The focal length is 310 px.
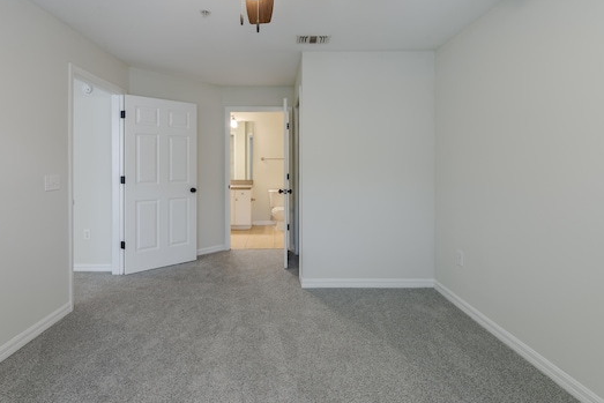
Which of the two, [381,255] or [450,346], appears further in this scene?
[381,255]

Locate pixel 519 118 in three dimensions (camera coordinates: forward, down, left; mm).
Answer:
(1982, -536, -1394)

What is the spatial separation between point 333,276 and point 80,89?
3.40 m

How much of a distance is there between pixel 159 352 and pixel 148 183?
2157mm

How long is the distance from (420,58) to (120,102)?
10.5ft

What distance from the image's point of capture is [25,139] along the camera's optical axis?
2117mm

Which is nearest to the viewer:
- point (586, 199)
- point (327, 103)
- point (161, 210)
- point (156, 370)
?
point (586, 199)

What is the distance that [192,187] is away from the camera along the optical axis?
401cm

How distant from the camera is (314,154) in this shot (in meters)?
3.06

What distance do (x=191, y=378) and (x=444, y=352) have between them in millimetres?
1556

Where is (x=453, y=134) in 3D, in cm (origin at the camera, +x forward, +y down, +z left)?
(271, -59, -132)

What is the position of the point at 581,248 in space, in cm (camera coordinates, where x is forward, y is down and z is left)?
(163, 24, -145)

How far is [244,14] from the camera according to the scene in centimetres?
231

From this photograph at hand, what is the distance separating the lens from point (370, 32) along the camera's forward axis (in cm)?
258

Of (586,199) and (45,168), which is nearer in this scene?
(586,199)

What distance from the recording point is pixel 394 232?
313 centimetres

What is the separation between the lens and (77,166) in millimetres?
3519

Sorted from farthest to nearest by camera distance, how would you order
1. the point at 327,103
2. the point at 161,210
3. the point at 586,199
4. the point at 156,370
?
the point at 161,210
the point at 327,103
the point at 156,370
the point at 586,199

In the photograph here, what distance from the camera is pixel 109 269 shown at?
11.9 feet

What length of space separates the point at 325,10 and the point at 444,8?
86 cm

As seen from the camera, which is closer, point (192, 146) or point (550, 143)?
point (550, 143)

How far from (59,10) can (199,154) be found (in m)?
2.18

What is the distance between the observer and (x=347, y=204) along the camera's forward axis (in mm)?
3109
